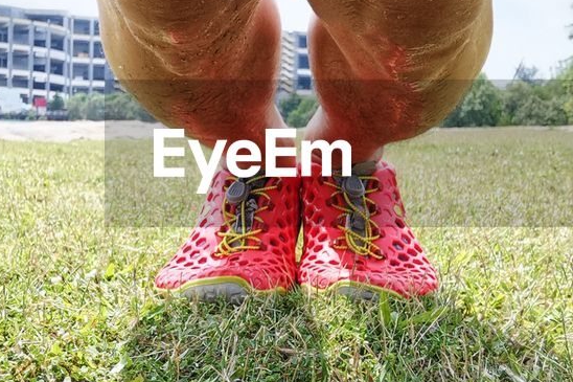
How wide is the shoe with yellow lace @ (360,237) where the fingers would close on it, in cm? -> 9.5 cm
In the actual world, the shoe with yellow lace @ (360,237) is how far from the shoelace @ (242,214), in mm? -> 87 mm
